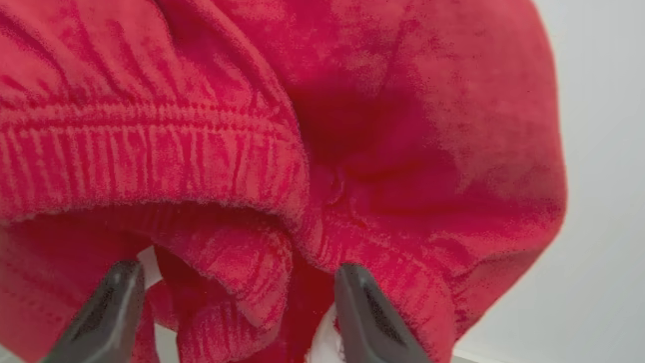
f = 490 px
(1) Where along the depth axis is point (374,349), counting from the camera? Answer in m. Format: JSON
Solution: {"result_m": 0.083}
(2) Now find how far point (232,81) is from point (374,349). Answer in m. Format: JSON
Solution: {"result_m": 0.054}
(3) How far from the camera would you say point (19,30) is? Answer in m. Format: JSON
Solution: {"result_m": 0.077}
